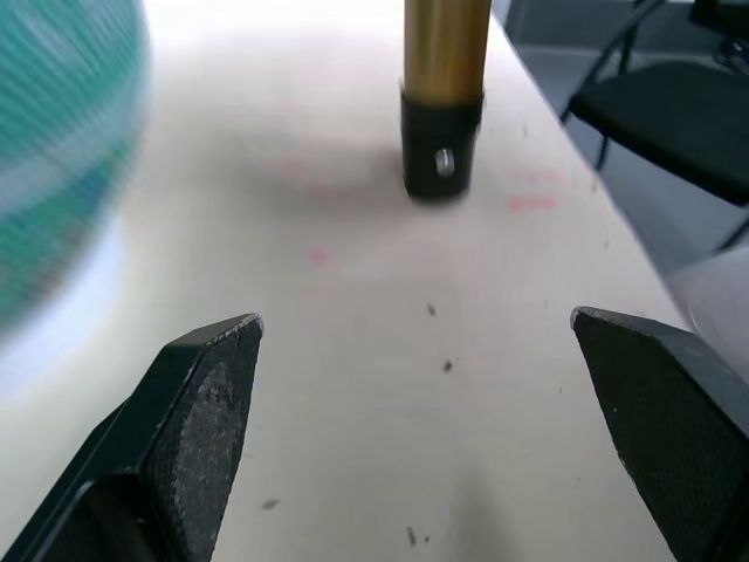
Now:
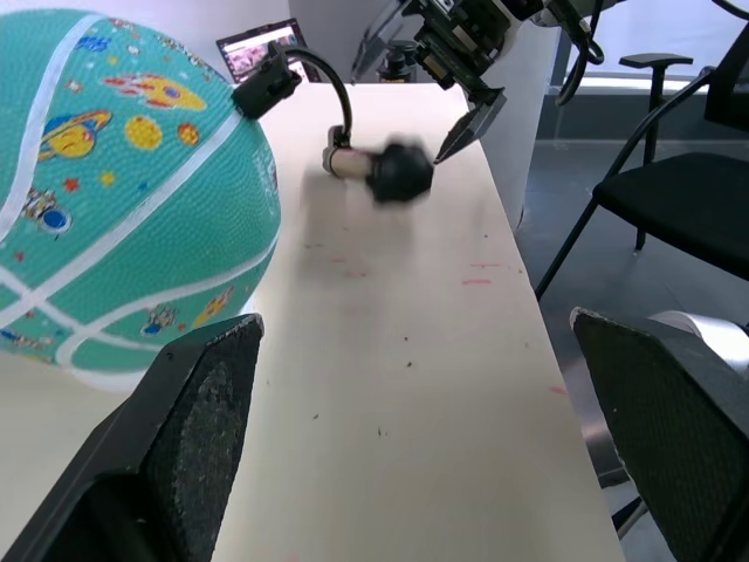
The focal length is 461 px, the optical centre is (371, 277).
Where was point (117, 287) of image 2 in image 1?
out of view
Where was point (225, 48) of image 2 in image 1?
out of view
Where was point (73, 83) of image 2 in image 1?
out of view
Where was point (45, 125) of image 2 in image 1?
out of view
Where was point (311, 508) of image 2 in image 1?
out of view
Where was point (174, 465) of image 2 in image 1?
on the gripper
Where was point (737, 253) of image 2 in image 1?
[726, 175]
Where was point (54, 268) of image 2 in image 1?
out of view
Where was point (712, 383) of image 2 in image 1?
on the gripper
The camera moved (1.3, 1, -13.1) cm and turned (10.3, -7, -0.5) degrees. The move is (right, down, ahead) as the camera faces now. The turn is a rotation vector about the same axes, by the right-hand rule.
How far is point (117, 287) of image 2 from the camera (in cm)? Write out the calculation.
Match in image 1: out of view, so can't triangulate
Depth by eye ≈ 17.4 cm
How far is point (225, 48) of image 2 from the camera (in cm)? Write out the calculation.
Match in image 1: out of view, so can't triangulate
Depth by eye ≈ 103.5 cm
